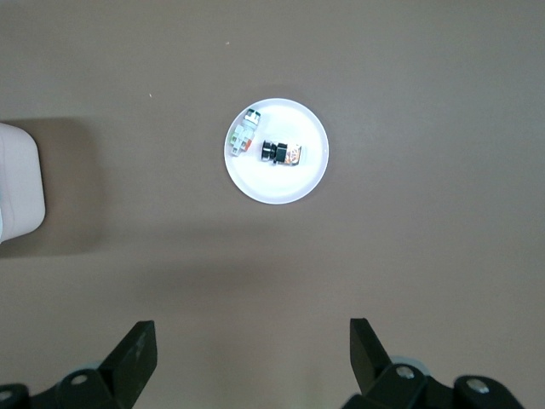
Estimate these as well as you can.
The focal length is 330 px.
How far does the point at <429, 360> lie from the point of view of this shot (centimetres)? 62.7
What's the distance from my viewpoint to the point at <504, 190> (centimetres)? 59.0
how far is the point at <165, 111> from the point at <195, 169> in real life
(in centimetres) 11.7
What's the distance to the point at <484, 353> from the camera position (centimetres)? 62.1
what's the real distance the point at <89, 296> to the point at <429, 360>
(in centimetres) 66.9
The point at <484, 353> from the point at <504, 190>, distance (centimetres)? 31.0
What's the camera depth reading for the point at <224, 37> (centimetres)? 58.0
